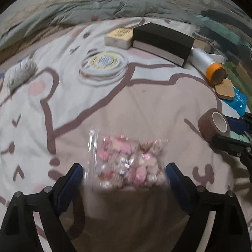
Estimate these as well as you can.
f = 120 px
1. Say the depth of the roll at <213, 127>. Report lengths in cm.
The camera is 10.9 cm from the roll at <213, 127>.
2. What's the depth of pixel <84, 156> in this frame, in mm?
Roughly 114 mm from the viewpoint.
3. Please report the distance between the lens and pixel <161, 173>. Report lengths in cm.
The camera is 10.5 cm from pixel <161, 173>.
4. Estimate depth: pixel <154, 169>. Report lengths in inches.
About 4.2 in.
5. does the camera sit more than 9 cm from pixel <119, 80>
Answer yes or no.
yes
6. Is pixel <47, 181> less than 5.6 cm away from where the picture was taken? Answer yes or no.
no
